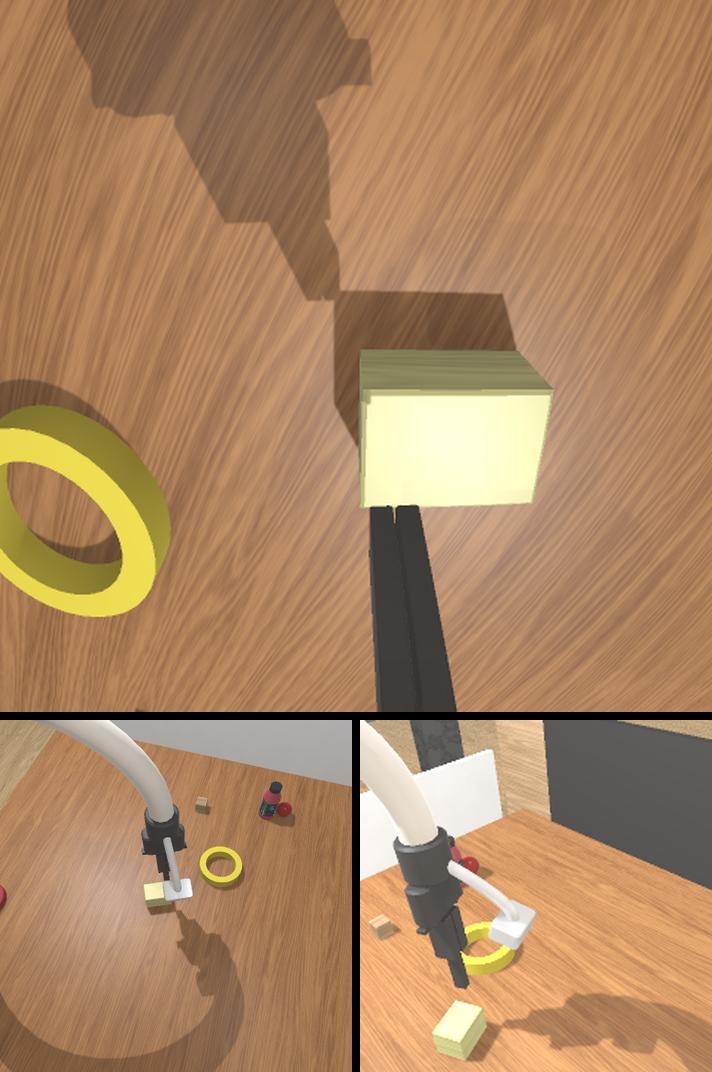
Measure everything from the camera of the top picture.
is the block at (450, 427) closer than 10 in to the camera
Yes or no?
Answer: Yes.
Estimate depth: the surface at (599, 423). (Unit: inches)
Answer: I'd estimate 8.2 in.
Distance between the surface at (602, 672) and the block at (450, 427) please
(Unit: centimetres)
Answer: Around 24.9 cm, point to point.
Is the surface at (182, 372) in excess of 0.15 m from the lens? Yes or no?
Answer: Yes.
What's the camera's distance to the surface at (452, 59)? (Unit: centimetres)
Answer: About 16.2 cm.
